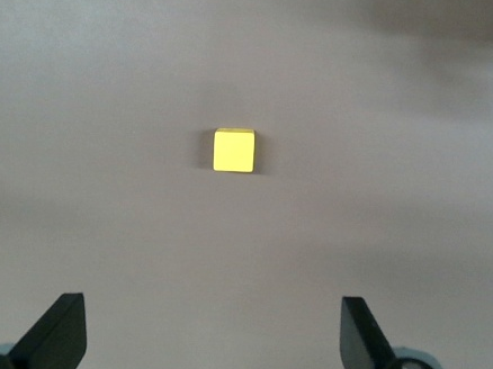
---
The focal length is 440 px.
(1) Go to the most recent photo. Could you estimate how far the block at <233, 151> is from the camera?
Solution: 54.4 cm
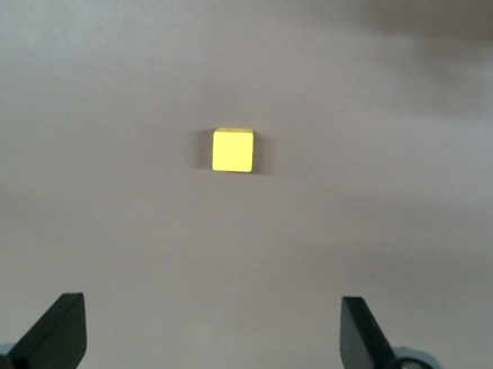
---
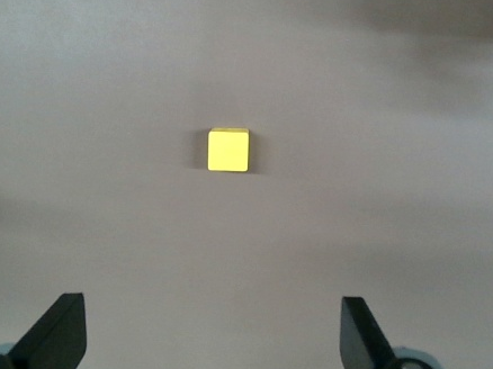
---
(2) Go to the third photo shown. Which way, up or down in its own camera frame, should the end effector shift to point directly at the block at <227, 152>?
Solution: up
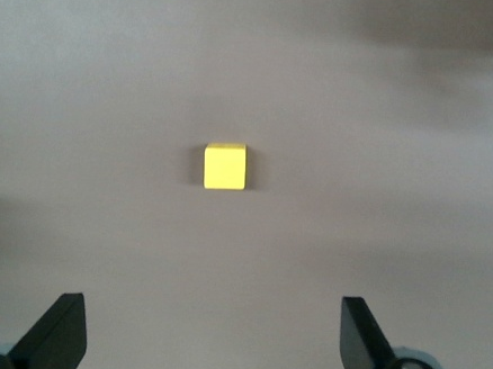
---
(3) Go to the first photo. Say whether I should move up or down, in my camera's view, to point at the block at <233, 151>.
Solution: up
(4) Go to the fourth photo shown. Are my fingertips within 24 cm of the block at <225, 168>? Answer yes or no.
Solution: no
